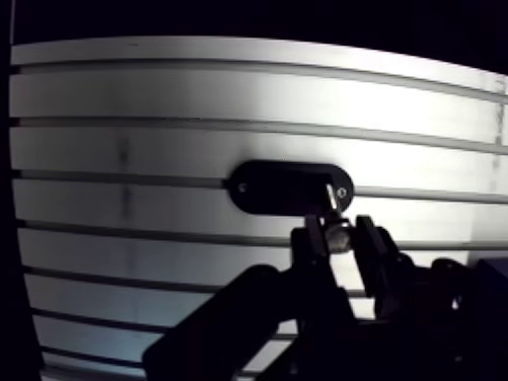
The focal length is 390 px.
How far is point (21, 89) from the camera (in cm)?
29.7
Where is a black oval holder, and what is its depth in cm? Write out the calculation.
Pixel: (275, 188)
Edge pixels: (224, 185), (353, 192)
Size in pixels = √((353 - 224)² + (192 - 185)²) = 129 px
Real size ≈ 10.7 cm
Depth = focal length × real size / size in pixels = 390 × 10.7 / 129 = 32.3 cm
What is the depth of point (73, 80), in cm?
29.9
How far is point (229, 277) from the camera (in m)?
0.346
